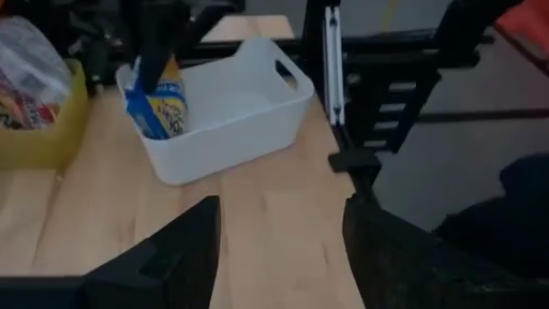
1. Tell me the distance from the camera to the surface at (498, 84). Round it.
Around 2.14 meters
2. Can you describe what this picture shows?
A dark robot arm reaches over a wooden table to a blue-and-yellow packet at a white bin, with a yellow bin of packets to the left and black gripper jaws in the foreground.
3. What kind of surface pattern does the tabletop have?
It has a pale wood pattern made up of strips in slightly different shades.
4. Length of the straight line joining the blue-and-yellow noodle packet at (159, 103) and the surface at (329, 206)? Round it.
Around 0.21 meters
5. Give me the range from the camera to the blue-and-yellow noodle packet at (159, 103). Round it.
Around 0.35 meters
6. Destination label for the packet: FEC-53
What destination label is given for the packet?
FEC-53
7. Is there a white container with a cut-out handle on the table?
Yes, there is.
